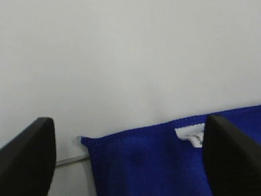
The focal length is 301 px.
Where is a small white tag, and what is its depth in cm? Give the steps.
Position in the image: (190, 135)
Opposite edges: (189, 125), (193, 147)
Size in the image = √((193 - 189)² + (147 - 125)²) = 22 px
Physical size ≈ 1.4 cm
Distance from the camera = focal length · physical size / size in the image = 301 · 1.4 / 22 = 19.2 cm
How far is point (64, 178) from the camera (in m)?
0.18
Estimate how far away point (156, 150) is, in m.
0.20
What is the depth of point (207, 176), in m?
0.12
